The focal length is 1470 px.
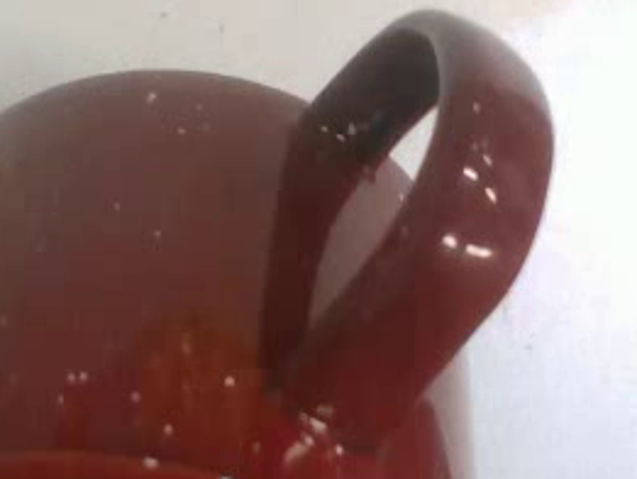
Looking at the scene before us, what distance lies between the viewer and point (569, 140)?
12.45 inches

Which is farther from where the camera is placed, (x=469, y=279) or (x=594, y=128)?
(x=594, y=128)

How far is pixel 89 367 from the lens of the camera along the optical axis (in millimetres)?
133

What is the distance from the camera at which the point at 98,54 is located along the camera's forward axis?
1.000ft

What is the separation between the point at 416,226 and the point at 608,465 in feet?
0.690

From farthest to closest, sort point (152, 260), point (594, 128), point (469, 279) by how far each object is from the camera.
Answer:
1. point (594, 128)
2. point (152, 260)
3. point (469, 279)

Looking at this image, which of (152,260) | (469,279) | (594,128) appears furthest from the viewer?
(594,128)

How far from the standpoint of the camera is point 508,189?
124 mm

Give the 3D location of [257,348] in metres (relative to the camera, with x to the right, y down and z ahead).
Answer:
(-0.006, 0.010, 0.139)

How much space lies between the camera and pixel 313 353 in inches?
5.25

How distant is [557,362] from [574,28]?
0.069 m

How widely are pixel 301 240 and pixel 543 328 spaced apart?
0.170 meters

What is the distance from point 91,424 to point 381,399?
2.6 cm

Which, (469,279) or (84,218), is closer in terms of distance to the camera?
(469,279)

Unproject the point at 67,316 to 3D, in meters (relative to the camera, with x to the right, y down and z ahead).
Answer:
(-0.024, 0.007, 0.141)

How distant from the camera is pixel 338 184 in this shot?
0.168m

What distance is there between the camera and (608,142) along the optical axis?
31.7 cm

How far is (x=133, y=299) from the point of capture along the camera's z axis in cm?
14.2

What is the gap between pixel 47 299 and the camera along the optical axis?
0.471 feet

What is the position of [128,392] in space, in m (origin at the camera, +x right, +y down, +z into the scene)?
(-0.017, 0.014, 0.130)
